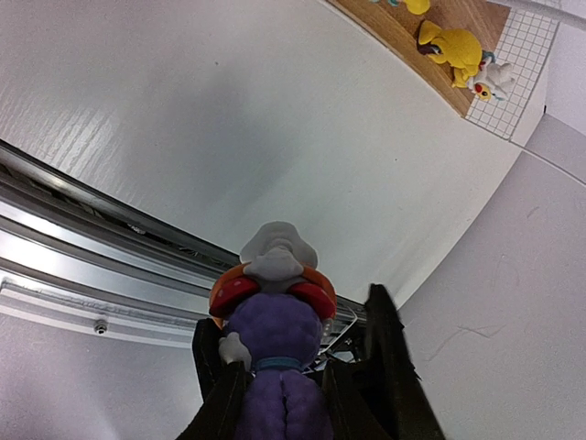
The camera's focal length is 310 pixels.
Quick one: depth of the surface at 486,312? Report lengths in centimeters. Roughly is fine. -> Roughly 61 cm
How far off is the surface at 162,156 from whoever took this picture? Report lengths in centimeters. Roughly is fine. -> Roughly 18 cm
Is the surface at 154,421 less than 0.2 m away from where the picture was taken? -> Nope
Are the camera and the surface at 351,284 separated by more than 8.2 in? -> Yep
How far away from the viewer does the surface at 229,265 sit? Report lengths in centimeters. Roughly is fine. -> Roughly 27 cm
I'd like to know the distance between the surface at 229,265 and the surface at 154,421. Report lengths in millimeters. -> Roughly 297 mm
